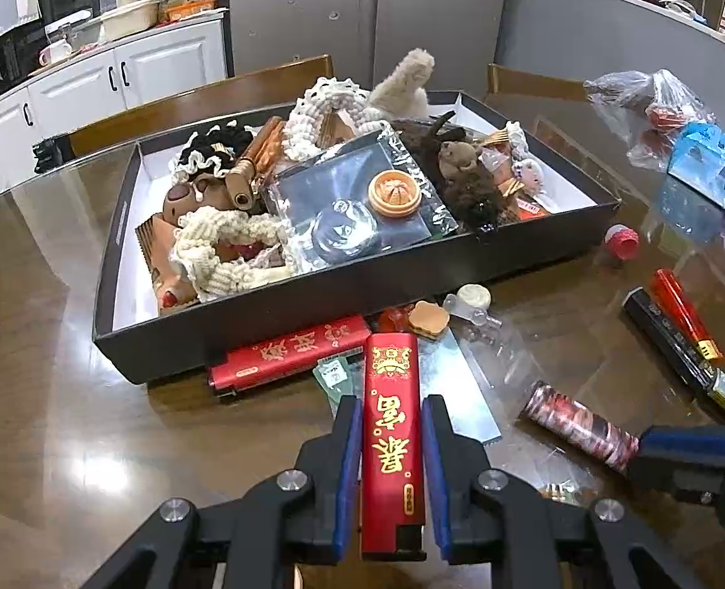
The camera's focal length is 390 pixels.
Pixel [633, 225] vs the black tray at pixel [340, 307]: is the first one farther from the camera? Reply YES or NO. YES
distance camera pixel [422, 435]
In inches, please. 4.4 in
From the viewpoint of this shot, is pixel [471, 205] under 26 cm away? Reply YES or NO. YES
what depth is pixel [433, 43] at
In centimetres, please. 107.8 cm
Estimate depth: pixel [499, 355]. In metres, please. 0.187 m
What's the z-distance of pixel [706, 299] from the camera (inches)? 8.5 in
